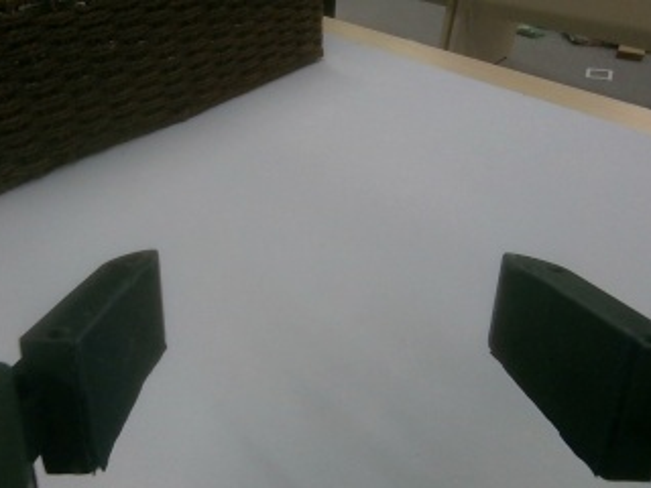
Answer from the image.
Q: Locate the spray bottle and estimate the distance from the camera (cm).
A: I can't spot any spray bottle.
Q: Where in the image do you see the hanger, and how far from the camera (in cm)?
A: This image doesn't seem to have a hanger in it.
